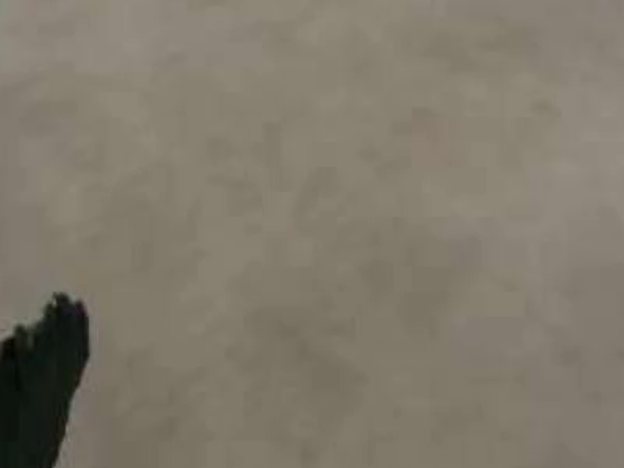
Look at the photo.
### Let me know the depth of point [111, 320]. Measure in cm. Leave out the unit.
56.7

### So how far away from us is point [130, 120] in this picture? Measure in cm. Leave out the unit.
67.2

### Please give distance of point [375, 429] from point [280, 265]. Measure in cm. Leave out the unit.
13.1

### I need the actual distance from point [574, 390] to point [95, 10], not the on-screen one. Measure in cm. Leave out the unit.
50.3

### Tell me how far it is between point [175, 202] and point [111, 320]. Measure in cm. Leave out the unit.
10.2

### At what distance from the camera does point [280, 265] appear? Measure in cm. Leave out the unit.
61.9

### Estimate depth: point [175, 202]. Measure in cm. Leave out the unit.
63.5

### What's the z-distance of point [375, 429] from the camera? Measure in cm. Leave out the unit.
55.8

